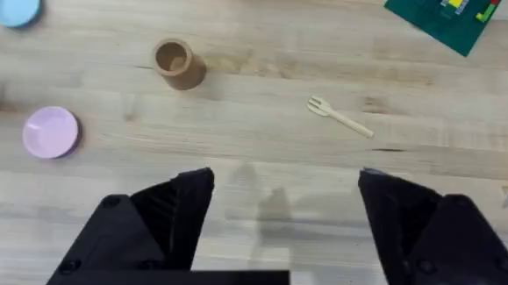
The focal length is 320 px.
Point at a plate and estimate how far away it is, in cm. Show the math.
Pixel: (51, 132)
Endpoints: (52, 106), (52, 158)
Size in pixels = 158 − 106 = 52 px
True size ≈ 7.9 cm
Depth = focal length × true size ÷ size in pixels = 320 × 7.9 ÷ 52 = 48.6 cm
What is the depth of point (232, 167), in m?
0.49
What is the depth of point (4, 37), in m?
0.51
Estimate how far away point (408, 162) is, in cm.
49.7
